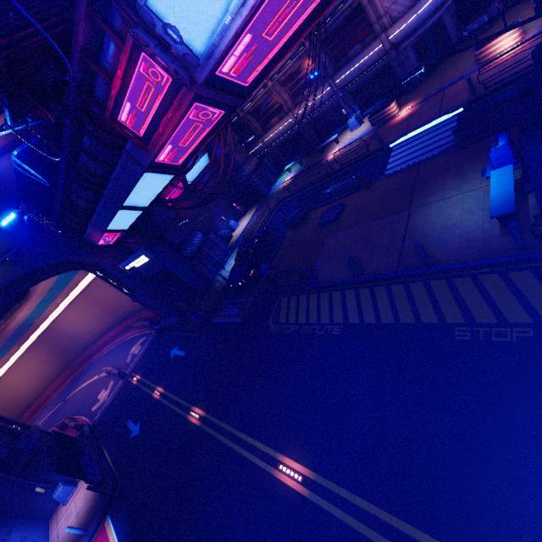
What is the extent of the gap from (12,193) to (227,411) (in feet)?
71.6

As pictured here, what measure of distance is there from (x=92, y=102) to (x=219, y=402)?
543 inches

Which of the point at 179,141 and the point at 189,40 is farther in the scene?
the point at 179,141

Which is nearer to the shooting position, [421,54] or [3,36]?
[3,36]

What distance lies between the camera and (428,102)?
18.7 meters

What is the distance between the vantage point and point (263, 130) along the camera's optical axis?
1222 inches

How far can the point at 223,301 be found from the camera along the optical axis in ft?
71.6

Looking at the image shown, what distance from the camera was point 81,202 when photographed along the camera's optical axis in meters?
16.7

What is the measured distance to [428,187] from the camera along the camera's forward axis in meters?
13.1

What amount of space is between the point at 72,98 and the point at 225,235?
2070 centimetres

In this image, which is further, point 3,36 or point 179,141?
point 179,141

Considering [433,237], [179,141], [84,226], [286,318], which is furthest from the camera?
[84,226]

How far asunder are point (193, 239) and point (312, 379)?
19.0m

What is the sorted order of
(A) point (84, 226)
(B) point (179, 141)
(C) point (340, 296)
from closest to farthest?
(B) point (179, 141) < (C) point (340, 296) < (A) point (84, 226)

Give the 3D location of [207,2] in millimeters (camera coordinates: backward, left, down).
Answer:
(-5371, 1250, -5329)

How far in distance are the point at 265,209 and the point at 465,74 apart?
1843 centimetres

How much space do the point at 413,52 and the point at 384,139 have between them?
7.91m

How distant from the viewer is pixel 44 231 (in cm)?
2056

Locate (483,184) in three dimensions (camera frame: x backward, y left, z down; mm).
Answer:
(-10875, -8547, -3483)

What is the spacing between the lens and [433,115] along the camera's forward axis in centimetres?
1709

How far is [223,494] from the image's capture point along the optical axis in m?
10.3

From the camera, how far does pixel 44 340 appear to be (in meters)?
41.2

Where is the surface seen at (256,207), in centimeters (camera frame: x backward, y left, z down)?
(-3203, 175, -756)
